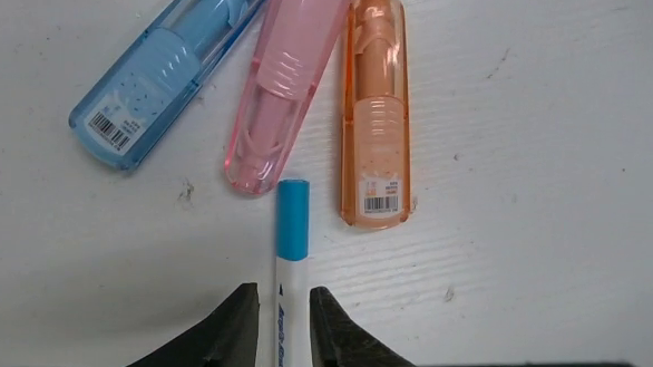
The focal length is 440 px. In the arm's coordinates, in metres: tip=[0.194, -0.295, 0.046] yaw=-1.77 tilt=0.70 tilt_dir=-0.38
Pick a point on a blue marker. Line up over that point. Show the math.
Blue marker: pixel (119, 122)
Going straight down, the gripper lands at: (274, 271)
Error right in the picture ≈ -0.051 m
Error up in the picture ≈ 0.058 m
Picture right, in the arm's axes = (cos(yaw), sin(yaw)) = (cos(-1.77), sin(-1.77)) = (-0.198, -0.980)
Picture up, in the arm's axes = (-sin(yaw), cos(yaw)) = (0.980, -0.198)
Move = error right · picture right + error up · picture up = -0.051 · (-0.198, -0.980) + 0.058 · (0.980, -0.198) = (0.067, 0.038) m
Goal = tip + move = (0.194, -0.295) + (0.067, 0.038) = (0.261, -0.257) m
Length of the move = √(0.067² + 0.038²) = 0.077 m
Lined up before the move (within 0.02 m)? 0.077 ≥ 0.02, so no
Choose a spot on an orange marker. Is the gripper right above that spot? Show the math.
Orange marker: pixel (377, 125)
Going straight down, the gripper lands at: (274, 271)
Error right in the picture ≈ 0.038 m
Error up in the picture ≈ 0.057 m
Picture right, in the arm's axes = (cos(yaw), sin(yaw)) = (cos(-1.77), sin(-1.77)) = (-0.198, -0.980)
Picture up, in the arm's axes = (-sin(yaw), cos(yaw)) = (0.980, -0.198)
Move = error right · picture right + error up · picture up = 0.038 · (-0.198, -0.980) + 0.057 · (0.980, -0.198) = (0.048, -0.049) m
Goal = tip + move = (0.194, -0.295) + (0.048, -0.049) = (0.242, -0.344) m
Length of the move = √(0.048² + (-0.049)²) = 0.069 m
Lined up (within 0.02 m)? 0.069 ≥ 0.02, so no
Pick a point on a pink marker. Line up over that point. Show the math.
Pink marker: pixel (304, 19)
Going straight down, the gripper lands at: (274, 271)
Error right in the picture ≈ 0.011 m
Error up in the picture ≈ 0.092 m
Picture right, in the arm's axes = (cos(yaw), sin(yaw)) = (cos(-1.77), sin(-1.77)) = (-0.198, -0.980)
Picture up, in the arm's axes = (-sin(yaw), cos(yaw)) = (0.980, -0.198)
Move = error right · picture right + error up · picture up = 0.011 · (-0.198, -0.980) + 0.092 · (0.980, -0.198) = (0.088, -0.029) m
Goal = tip + move = (0.194, -0.295) + (0.088, -0.029) = (0.282, -0.324) m
Length of the move = √(0.088² + (-0.029)²) = 0.093 m
Lined up before the move (within 0.02 m)? 0.093 ≥ 0.02, so no
